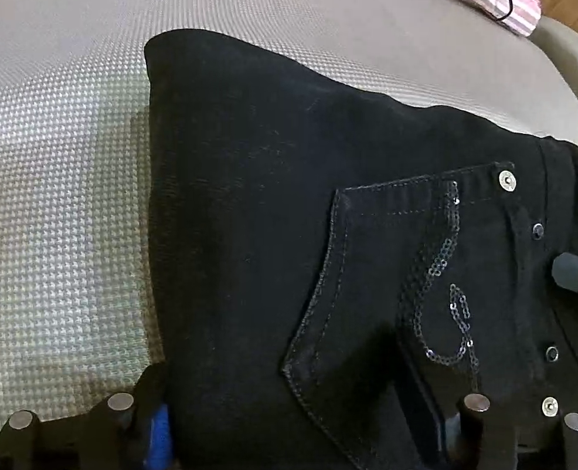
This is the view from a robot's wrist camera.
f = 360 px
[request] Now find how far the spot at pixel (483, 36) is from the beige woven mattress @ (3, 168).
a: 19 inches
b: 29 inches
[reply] a
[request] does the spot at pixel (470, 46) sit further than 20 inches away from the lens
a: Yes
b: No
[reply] b
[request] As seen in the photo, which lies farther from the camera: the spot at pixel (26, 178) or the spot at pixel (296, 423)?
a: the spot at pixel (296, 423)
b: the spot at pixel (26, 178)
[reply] b
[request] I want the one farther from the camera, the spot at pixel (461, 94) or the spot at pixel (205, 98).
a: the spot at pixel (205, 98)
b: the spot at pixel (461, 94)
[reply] b
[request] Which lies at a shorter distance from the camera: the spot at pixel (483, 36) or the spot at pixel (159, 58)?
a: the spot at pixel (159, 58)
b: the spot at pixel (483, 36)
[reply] a
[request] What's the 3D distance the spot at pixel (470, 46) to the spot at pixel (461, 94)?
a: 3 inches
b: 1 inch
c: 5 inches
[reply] c
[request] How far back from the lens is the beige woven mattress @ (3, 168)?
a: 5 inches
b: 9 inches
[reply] a
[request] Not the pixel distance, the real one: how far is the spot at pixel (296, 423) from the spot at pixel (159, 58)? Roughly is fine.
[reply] 5 inches
